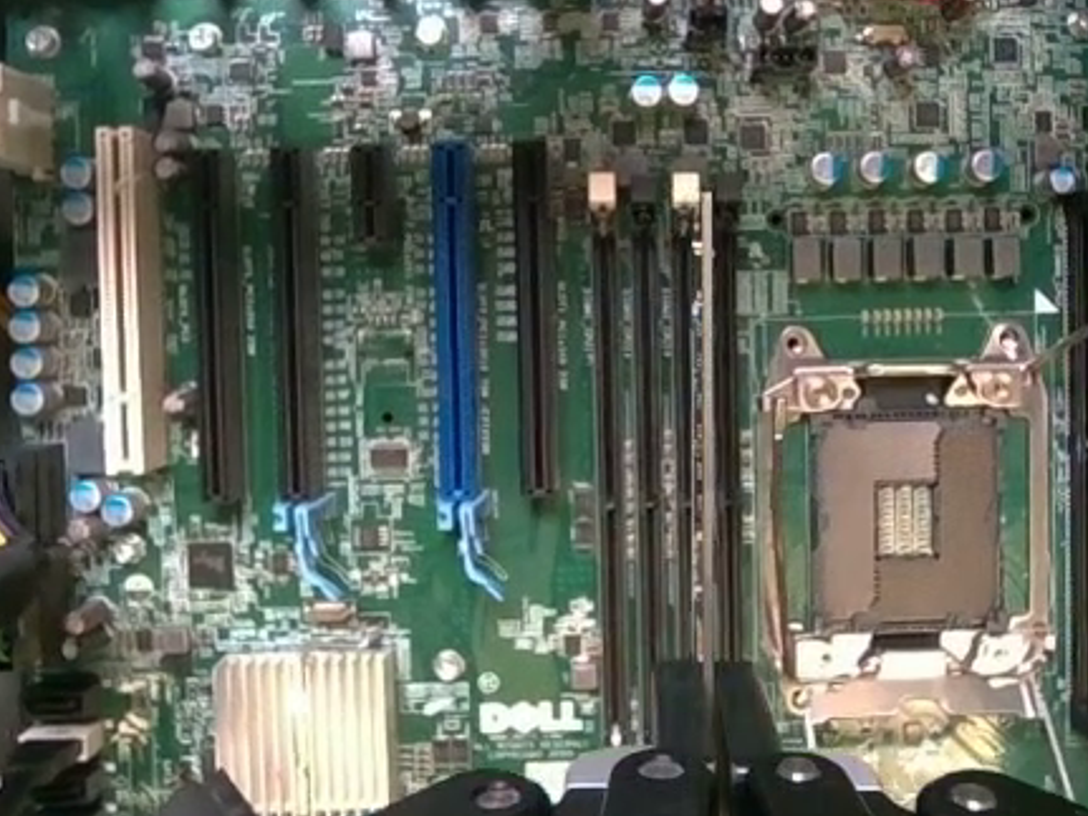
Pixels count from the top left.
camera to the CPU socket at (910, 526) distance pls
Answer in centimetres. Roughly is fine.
26 centimetres.
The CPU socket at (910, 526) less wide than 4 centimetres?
No.
